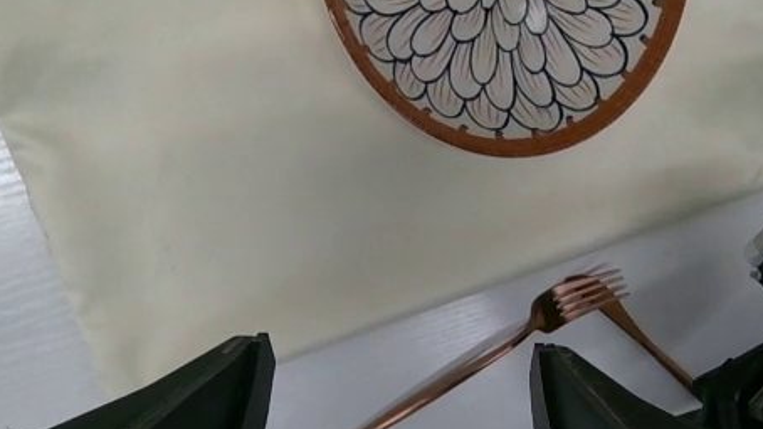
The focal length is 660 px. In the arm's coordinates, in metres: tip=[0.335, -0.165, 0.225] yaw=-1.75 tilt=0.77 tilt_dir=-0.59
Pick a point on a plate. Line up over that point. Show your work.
Plate: at (508, 5)
Spot straight below the gripper: (269, 242)
Offset right in the picture: about 0.128 m
Offset up in the picture: about 0.124 m
Picture right, in the arm's axes = (cos(yaw), sin(yaw)) = (cos(-1.75), sin(-1.75)) = (-0.178, -0.984)
Picture up, in the arm's axes = (-sin(yaw), cos(yaw)) = (0.984, -0.178)
Move = offset right * picture right + offset up * picture up = 0.128 * (-0.178, -0.984) + 0.124 * (0.984, -0.178) = (0.099, -0.148) m
New position = tip + move = (0.335, -0.165) + (0.099, -0.148) = (0.434, -0.313) m
Distance to move = sqrt(0.099^2 + (-0.148)^2) = 0.178 m
Lined up to begin with (within 0.02 m)? 0.178 >= 0.02, so no
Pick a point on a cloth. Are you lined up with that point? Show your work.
Cloth: at (224, 182)
Spot straight below the gripper: (269, 242)
Offset right in the picture: about -0.022 m
Offset up in the picture: about 0.031 m
Picture right, in the arm's axes = (cos(yaw), sin(yaw)) = (cos(-1.75), sin(-1.75)) = (-0.178, -0.984)
Picture up, in the arm's axes = (-sin(yaw), cos(yaw)) = (0.984, -0.178)
Move = offset right * picture right + offset up * picture up = -0.022 * (-0.178, -0.984) + 0.031 * (0.984, -0.178) = (0.034, 0.016) m
New position = tip + move = (0.335, -0.165) + (0.034, 0.016) = (0.369, -0.149) m
Distance to move = sqrt(0.034^2 + 0.016^2) = 0.038 m
Lined up (within 0.02 m)? 0.038 >= 0.02, so no
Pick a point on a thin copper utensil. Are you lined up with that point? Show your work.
Thin copper utensil: at (582, 293)
Spot straight below the gripper: (269, 242)
Offset right in the picture: about 0.192 m
Offset up in the picture: about -0.040 m
Picture right, in the arm's axes = (cos(yaw), sin(yaw)) = (cos(-1.75), sin(-1.75)) = (-0.178, -0.984)
Picture up, in the arm's axes = (-sin(yaw), cos(yaw)) = (0.984, -0.178)
Move = offset right * picture right + offset up * picture up = 0.192 * (-0.178, -0.984) + (-0.040) * (0.984, -0.178) = (-0.074, -0.182) m
New position = tip + move = (0.335, -0.165) + (-0.074, -0.182) = (0.261, -0.347) m
Distance to move = sqrt((-0.074)^2 + (-0.182)^2) = 0.196 m
Lined up (within 0.02 m)? 0.196 >= 0.02, so no
